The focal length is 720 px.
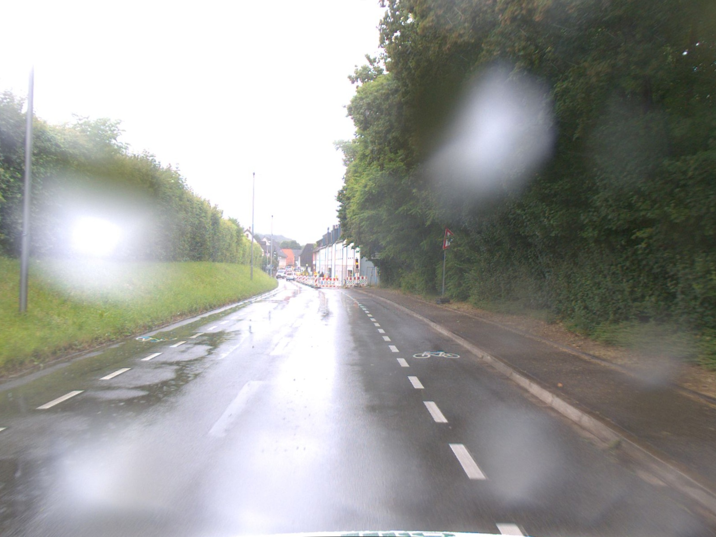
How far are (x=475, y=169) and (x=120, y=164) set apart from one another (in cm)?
1174

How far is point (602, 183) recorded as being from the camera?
1266cm

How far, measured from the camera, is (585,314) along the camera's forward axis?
13.4m

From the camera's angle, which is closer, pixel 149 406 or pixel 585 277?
pixel 149 406

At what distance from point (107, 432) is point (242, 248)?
74080 mm

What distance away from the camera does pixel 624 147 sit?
33.6 ft

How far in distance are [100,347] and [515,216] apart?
10.2m

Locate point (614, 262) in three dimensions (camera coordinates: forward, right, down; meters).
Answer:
(12.94, 4.59, -0.10)

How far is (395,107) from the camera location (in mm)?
17068

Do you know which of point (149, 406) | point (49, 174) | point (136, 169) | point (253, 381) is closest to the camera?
point (149, 406)

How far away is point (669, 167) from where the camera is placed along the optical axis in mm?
9519

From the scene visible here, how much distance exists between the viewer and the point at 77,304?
1555cm

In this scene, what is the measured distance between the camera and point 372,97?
64.1 feet

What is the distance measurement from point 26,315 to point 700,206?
11.0 m

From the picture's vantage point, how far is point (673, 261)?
36.6 feet

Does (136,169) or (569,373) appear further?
(136,169)

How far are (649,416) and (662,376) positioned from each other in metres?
2.32

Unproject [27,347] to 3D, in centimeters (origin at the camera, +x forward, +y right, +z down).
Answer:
(1063, -485, 110)

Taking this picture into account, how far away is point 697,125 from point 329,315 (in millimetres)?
64995

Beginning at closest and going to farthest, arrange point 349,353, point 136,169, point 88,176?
point 349,353 → point 88,176 → point 136,169

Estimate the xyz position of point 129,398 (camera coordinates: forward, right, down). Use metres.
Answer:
(8.34, -2.62, 1.42)

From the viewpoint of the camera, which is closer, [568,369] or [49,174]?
[568,369]

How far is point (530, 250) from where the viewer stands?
18.5 metres
